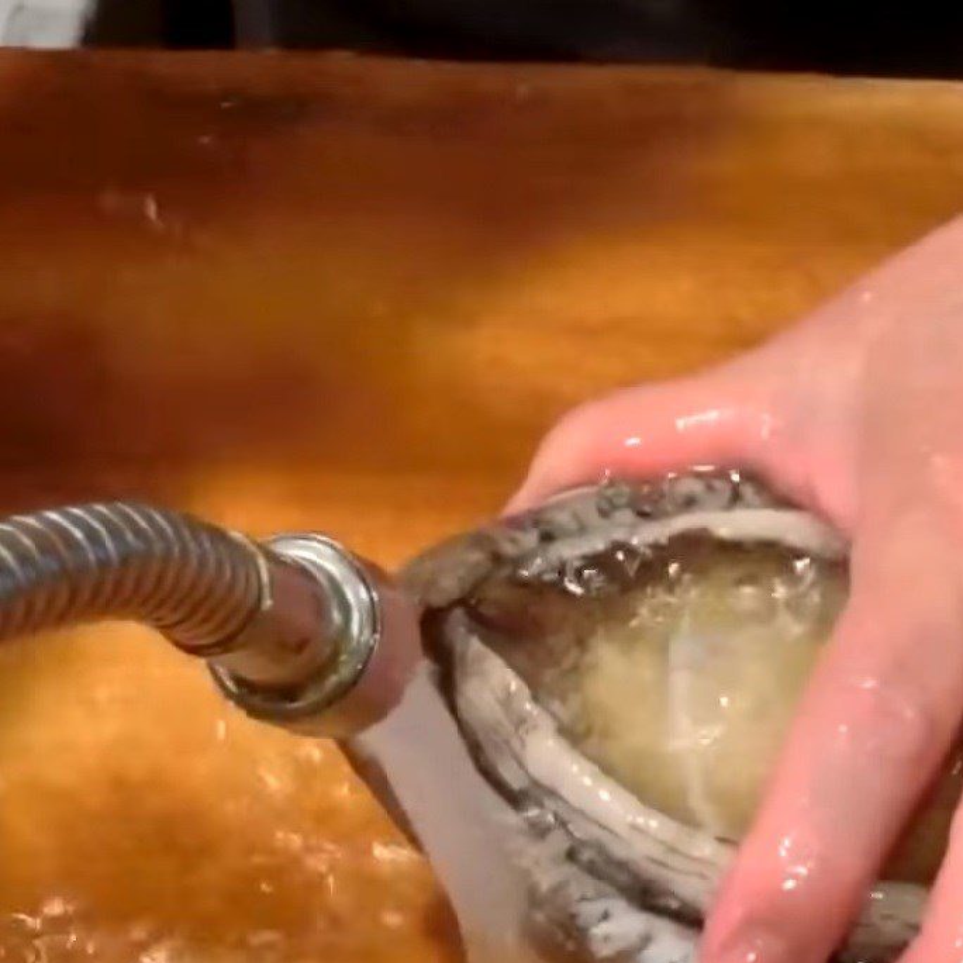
<question>Width across the hose nozzle near (321, 641), please. A rough figure will do. Answer in a sentence.</question>
<answer>The width of the hose nozzle near (321, 641) is 3 centimeters.</answer>
<question>For this image, determine the depth of the hose nozzle near (321, 641). A rough figure will do. Answer in a sentence.</question>
<answer>The hose nozzle near (321, 641) is at a depth of 52 centimeters.</answer>
